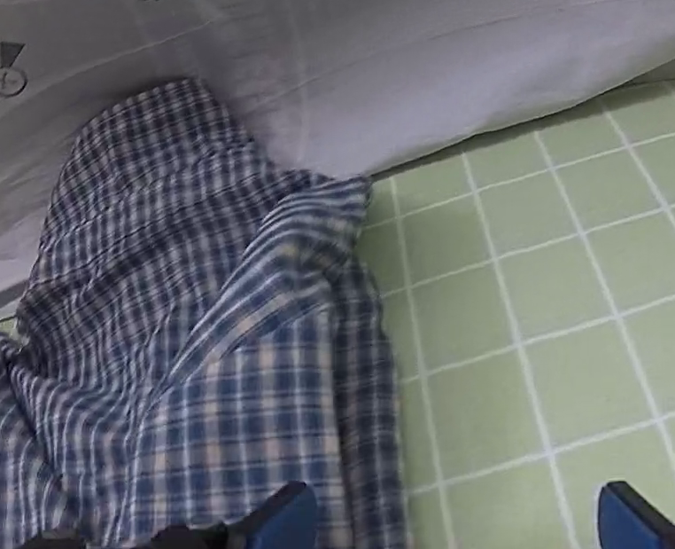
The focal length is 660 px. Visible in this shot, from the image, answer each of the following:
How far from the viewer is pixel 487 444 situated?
8.51 inches

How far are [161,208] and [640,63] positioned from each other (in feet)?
0.833

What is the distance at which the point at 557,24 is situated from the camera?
0.980 ft

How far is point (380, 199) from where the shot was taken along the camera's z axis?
0.330 metres

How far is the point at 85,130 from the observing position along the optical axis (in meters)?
0.364

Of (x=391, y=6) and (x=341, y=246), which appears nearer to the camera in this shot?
(x=341, y=246)

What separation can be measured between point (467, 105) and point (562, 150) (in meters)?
0.054

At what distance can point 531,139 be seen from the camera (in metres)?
0.317

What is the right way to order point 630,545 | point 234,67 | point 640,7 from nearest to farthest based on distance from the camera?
1. point 630,545
2. point 640,7
3. point 234,67

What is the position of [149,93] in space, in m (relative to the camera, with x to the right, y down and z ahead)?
(-0.109, -0.102, 0.355)

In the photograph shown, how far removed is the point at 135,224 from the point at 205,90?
0.085m

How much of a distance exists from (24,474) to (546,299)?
0.234 m

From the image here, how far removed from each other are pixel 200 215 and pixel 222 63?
8.7cm

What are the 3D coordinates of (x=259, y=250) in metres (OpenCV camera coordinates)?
(-0.027, -0.008, 0.226)

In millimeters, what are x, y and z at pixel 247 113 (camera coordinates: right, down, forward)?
(-54, -92, 373)

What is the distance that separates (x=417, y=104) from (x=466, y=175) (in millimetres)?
49

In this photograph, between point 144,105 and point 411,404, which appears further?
point 144,105

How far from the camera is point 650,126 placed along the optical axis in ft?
0.953

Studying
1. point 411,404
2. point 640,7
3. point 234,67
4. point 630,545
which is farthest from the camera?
point 234,67

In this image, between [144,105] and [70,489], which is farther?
[144,105]

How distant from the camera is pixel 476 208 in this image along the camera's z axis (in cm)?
29.9

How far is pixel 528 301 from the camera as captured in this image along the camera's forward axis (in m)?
0.250

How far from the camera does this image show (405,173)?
1.110 feet
